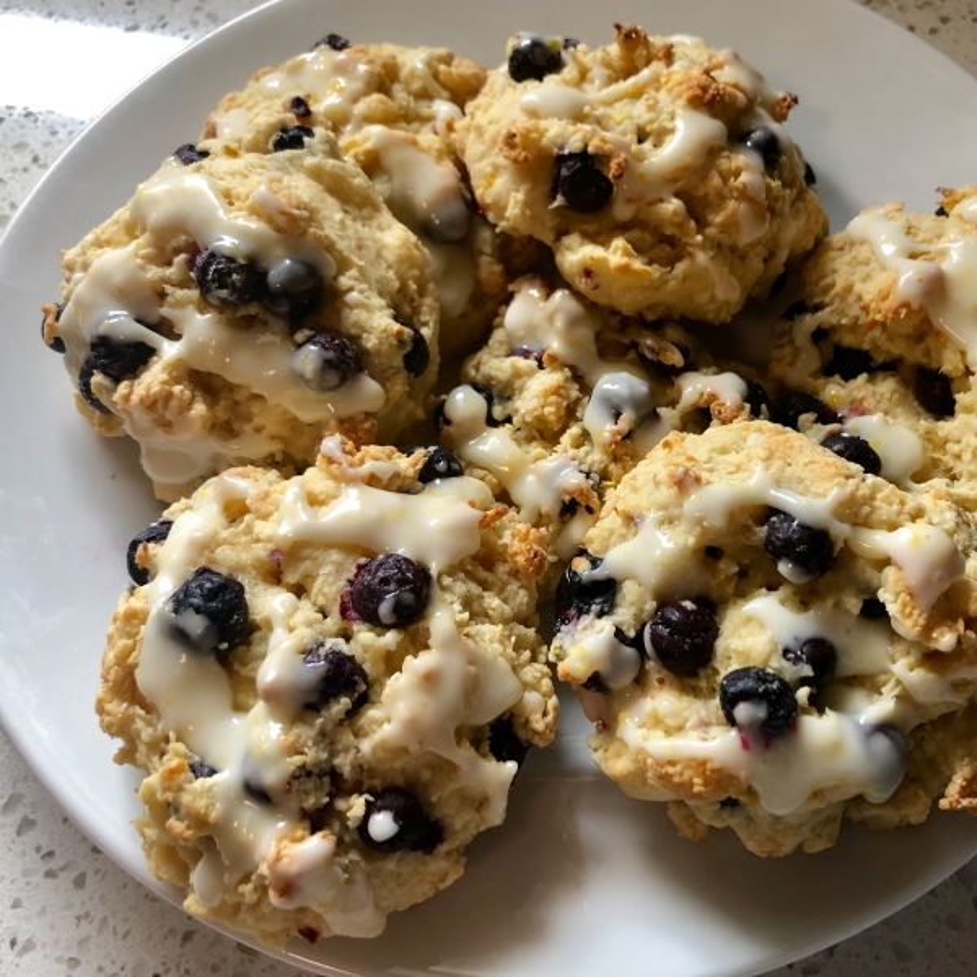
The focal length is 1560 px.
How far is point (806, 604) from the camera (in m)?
0.224
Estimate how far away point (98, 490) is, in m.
0.266
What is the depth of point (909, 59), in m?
0.282
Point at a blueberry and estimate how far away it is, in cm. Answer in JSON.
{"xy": [210, 611], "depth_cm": 22.5}
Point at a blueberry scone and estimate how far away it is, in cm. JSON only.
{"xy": [328, 689], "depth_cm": 22.2}
